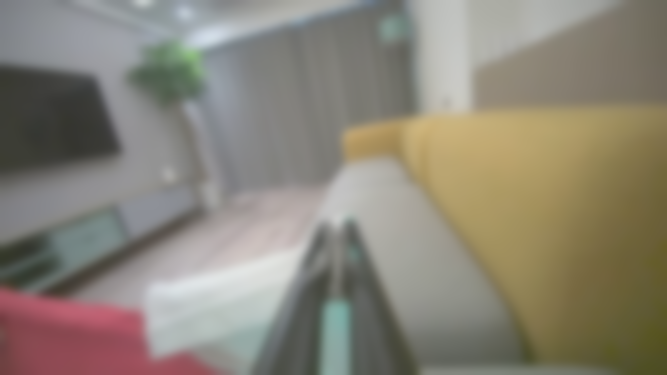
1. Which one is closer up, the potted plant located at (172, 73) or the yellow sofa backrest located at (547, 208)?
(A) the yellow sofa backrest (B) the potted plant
A
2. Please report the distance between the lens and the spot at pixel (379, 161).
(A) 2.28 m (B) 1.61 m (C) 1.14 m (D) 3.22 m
A
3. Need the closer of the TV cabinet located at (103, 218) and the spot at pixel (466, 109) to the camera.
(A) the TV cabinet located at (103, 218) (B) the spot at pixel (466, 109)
B
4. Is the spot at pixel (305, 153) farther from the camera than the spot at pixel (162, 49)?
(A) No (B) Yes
B
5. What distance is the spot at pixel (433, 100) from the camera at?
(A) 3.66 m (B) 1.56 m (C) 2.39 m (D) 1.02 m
C
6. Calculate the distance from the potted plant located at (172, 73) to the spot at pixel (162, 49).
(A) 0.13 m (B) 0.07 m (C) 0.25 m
C
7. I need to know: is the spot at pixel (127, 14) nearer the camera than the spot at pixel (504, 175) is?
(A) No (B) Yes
A
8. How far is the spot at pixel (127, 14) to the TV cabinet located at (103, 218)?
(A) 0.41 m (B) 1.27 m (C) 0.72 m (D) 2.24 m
D
